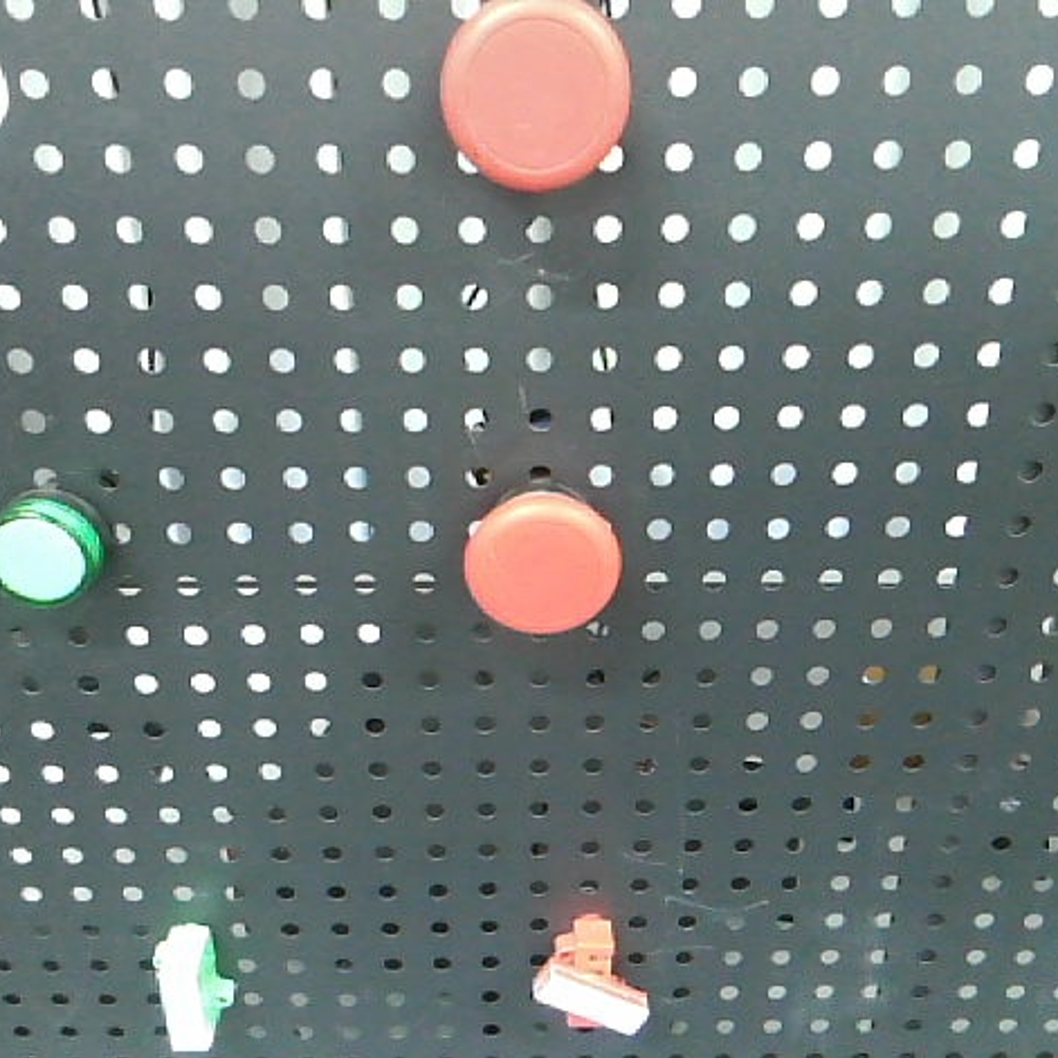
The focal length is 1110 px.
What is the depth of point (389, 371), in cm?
27.3
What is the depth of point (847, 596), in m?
0.303
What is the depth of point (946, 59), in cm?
24.5
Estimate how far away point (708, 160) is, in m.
0.253
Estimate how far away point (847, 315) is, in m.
0.269
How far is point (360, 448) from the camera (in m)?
0.282
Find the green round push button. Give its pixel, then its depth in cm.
(41, 549), 28.0 cm
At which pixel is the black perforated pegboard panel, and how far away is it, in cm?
(304, 580), 29.8 cm
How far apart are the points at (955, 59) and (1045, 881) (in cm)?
24.9
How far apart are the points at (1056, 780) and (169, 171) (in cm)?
29.9
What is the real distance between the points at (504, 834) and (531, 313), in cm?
16.1
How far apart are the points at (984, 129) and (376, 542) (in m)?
0.178
